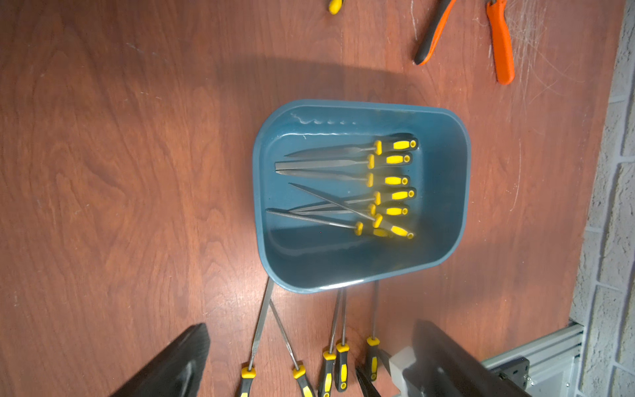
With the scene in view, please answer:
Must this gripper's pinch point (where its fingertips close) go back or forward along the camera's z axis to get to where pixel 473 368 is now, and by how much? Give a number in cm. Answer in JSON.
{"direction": "back", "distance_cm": 2.9}

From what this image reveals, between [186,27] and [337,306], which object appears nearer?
[186,27]

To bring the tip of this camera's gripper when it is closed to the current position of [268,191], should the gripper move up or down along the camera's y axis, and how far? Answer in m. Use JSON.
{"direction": "up", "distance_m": 0.064}

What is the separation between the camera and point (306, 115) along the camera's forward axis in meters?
0.21

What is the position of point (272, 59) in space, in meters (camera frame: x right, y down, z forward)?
(-0.043, -0.146, 0.238)

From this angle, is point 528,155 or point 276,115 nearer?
point 276,115

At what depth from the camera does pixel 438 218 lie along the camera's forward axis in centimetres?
29.0

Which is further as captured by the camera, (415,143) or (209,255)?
(415,143)

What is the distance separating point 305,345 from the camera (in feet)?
0.98

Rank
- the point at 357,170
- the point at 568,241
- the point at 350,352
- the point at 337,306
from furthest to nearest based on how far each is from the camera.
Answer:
the point at 568,241 → the point at 350,352 → the point at 337,306 → the point at 357,170

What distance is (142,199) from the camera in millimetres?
217

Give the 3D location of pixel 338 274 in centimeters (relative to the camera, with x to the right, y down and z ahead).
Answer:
(2.7, 6.9, 23.3)

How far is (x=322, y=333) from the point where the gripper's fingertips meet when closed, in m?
0.24

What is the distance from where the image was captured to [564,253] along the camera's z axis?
47.2 cm

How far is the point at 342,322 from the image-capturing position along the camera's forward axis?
311 mm

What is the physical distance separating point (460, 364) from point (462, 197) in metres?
0.24

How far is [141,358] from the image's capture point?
0.24 m

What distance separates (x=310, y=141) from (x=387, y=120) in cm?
8.9

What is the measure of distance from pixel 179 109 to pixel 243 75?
0.234 ft

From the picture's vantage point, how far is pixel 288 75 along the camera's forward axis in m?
0.25

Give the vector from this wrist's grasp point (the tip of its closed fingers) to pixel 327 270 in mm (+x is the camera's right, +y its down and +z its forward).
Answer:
(16, 16, 144)

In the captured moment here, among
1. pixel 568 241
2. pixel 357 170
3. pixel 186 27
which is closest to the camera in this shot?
pixel 186 27

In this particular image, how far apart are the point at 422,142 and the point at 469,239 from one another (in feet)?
0.63

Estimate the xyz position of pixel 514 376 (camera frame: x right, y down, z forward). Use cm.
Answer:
(39.6, 31.4, 43.4)

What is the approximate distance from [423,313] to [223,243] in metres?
0.33

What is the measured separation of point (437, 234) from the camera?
0.29 meters

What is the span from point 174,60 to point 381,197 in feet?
0.86
